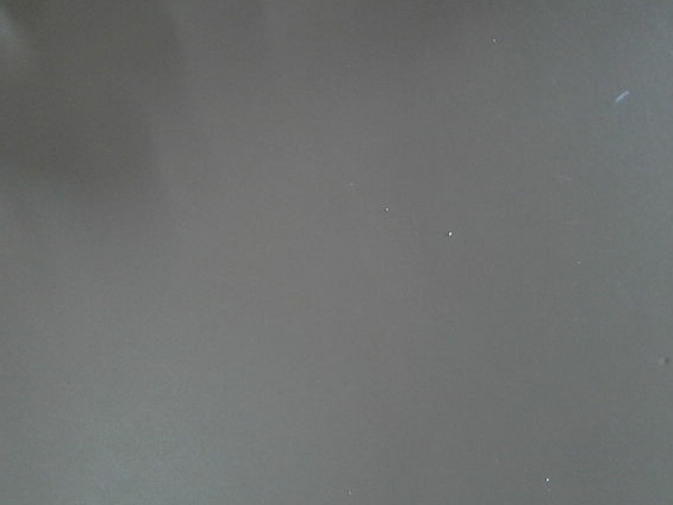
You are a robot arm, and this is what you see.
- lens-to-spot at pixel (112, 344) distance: 36cm
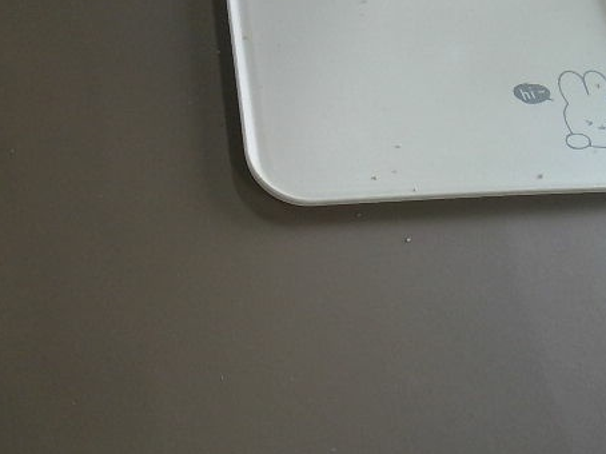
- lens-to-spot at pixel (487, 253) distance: 37cm
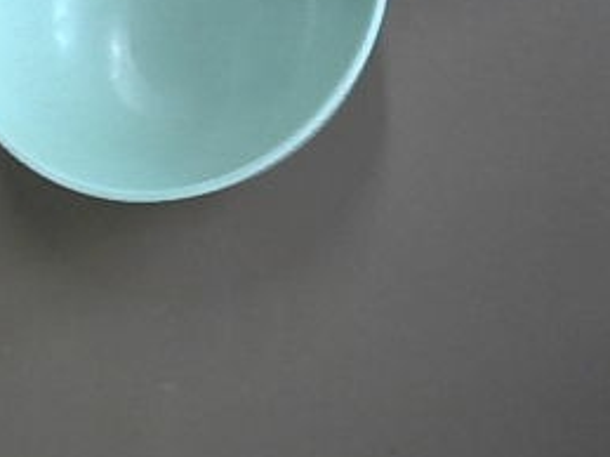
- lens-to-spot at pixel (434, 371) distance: 34cm
